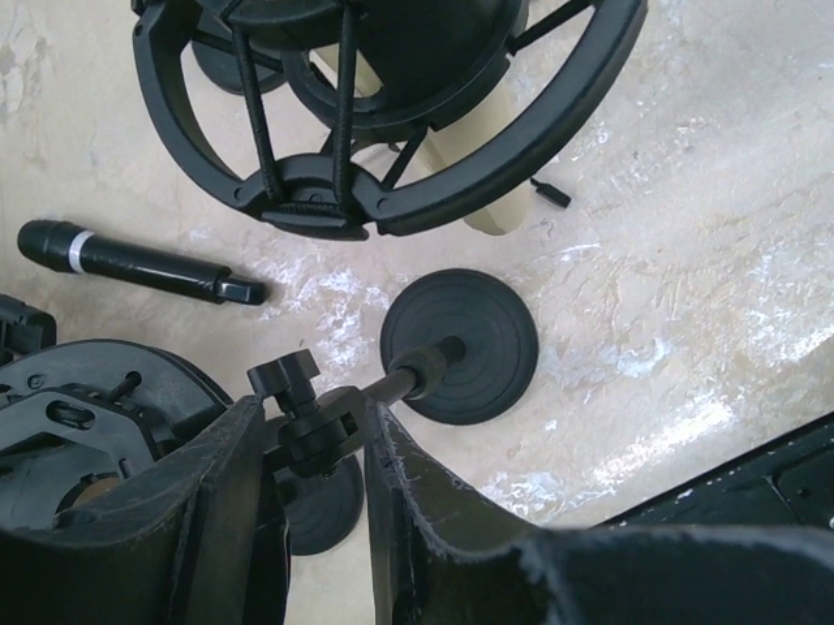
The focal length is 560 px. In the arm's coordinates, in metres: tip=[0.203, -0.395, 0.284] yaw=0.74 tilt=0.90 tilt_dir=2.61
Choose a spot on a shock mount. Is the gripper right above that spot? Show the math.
Shock mount: at (370, 119)
Spot straight below the gripper: (321, 406)
Offset right in the image ≈ 0.026 m
Offset up in the image ≈ 0.063 m
Image right, in the arm's axes = (cos(yaw), sin(yaw)) = (cos(0.74), sin(0.74)) = (0.738, 0.674)
Image up, in the arm's axes = (-sin(yaw), cos(yaw)) = (-0.674, 0.738)
Move = offset right * image right + offset up * image up = 0.026 * (0.738, 0.674) + 0.063 * (-0.674, 0.738) = (-0.023, 0.064) m
Goal = tip + move = (0.203, -0.395) + (-0.023, 0.064) = (0.180, -0.331) m
Distance to move = sqrt((-0.023)^2 + 0.064^2) = 0.068 m
Lined up (within 0.02 m)? 0.068 >= 0.02, so no
